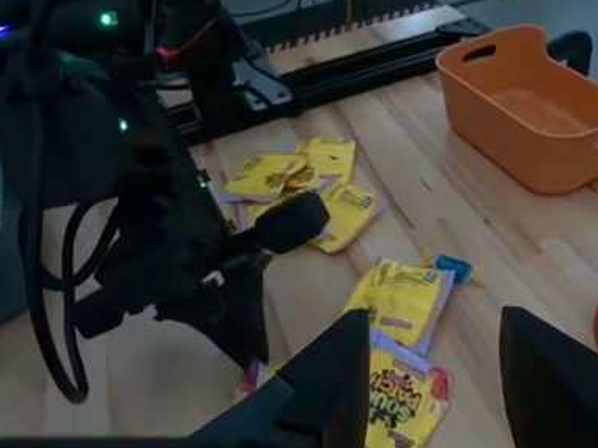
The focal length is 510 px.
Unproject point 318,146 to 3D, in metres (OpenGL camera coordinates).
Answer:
(0.024, 0.086, -0.576)

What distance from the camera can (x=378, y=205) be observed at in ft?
1.61

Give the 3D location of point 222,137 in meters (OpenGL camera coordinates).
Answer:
(-0.089, 0.105, -0.645)

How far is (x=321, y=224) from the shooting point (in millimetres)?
338

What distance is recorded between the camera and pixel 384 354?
0.36m

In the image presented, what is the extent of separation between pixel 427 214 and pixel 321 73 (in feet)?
0.99

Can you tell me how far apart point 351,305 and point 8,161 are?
250mm

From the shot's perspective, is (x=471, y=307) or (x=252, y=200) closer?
(x=471, y=307)

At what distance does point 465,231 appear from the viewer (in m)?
0.45

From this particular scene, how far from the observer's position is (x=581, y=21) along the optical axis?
95.92 inches

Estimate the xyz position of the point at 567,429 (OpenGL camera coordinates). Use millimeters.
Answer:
(37, -28, -65)

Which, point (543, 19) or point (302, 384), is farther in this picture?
point (543, 19)

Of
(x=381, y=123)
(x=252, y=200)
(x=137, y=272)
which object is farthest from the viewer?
(x=381, y=123)

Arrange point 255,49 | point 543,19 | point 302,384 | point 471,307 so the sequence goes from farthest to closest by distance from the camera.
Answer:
point 543,19, point 255,49, point 471,307, point 302,384

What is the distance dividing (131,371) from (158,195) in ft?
0.56

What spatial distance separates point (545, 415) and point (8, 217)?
0.50 metres

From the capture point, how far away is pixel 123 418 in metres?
0.39

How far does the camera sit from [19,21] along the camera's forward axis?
0.85m

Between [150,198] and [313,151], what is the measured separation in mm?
276

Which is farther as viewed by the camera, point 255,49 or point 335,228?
point 255,49

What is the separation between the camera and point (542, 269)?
403 millimetres

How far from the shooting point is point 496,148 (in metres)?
0.49

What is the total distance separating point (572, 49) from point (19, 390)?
66.9cm
